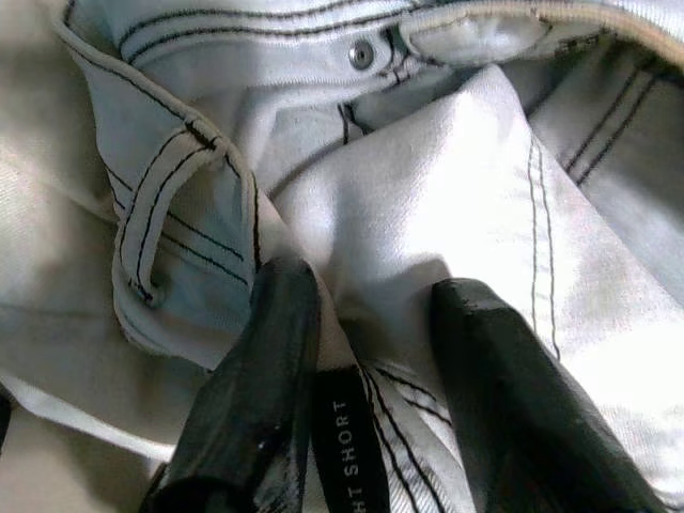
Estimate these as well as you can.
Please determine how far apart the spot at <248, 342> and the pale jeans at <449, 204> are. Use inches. Looks like 2.3 in.
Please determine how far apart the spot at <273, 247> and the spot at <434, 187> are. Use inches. Looks like 1.6 in.
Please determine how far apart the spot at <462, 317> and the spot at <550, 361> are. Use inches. Looks like 0.7 in.
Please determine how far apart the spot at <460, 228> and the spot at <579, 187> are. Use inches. Looks like 1.6 in.
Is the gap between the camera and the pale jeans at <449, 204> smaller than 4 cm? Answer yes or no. no
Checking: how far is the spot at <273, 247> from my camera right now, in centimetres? That's 10.1 cm.
